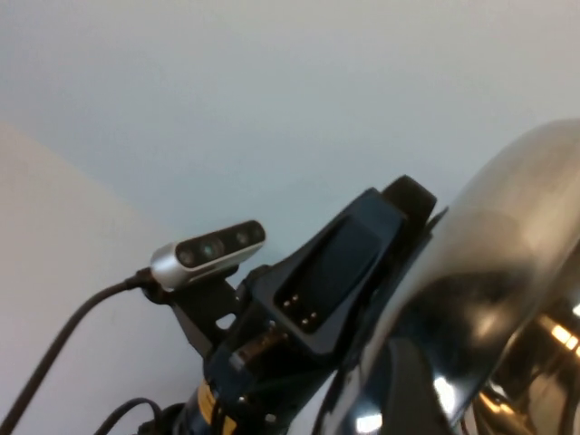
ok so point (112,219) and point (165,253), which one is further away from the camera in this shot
Point (112,219).
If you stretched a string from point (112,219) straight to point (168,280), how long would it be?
66.3 cm.
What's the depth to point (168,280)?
31.6 cm.
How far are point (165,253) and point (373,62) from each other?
39.1 cm.
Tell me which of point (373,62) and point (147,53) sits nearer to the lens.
Point (373,62).
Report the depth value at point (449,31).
55.9 cm.
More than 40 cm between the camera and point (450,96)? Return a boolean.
True
